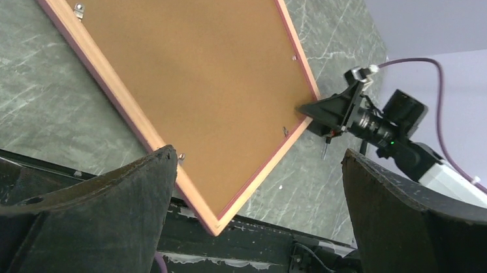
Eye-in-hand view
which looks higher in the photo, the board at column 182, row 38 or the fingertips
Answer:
the board at column 182, row 38
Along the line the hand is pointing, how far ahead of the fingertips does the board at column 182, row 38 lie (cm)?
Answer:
23
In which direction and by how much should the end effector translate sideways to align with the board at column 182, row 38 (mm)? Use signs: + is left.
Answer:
+110
